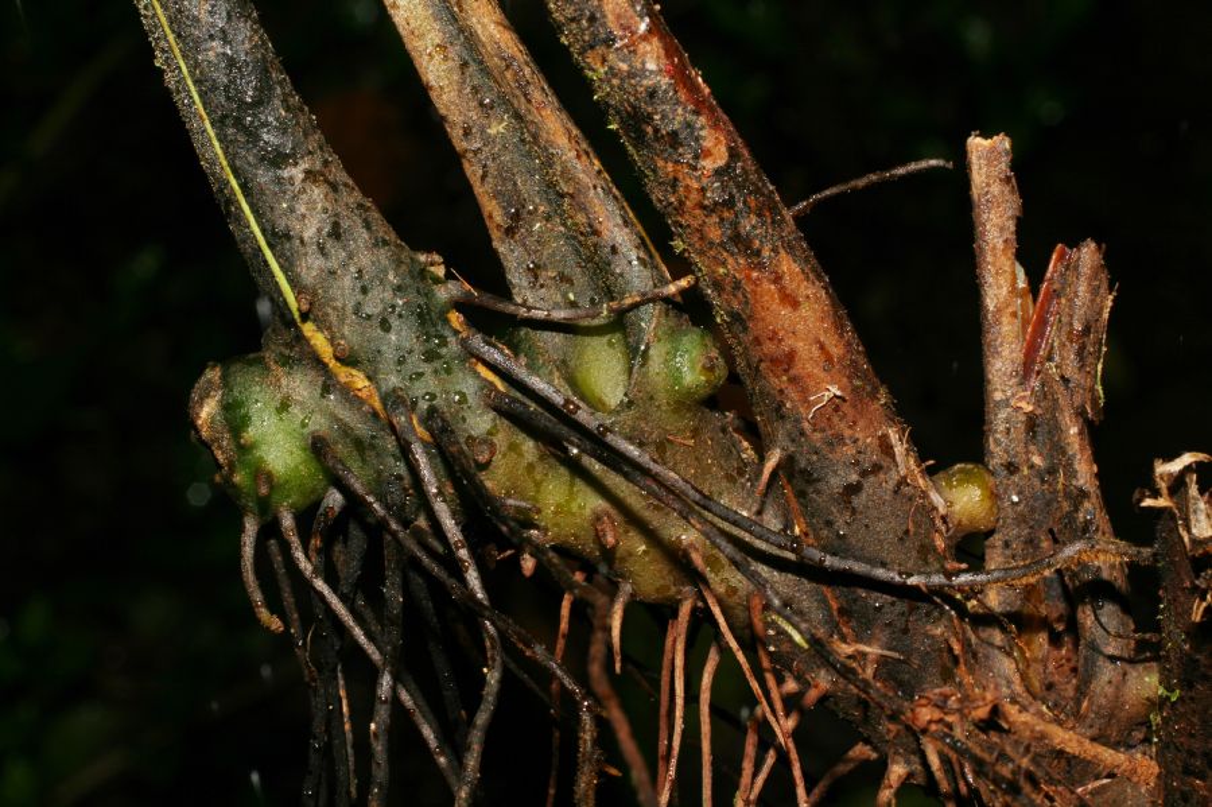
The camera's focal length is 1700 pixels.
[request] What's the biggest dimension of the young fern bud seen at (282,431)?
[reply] 2.4 cm
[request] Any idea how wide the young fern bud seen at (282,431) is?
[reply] 1.7 cm
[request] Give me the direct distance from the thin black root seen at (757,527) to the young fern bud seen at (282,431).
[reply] 5.1 cm
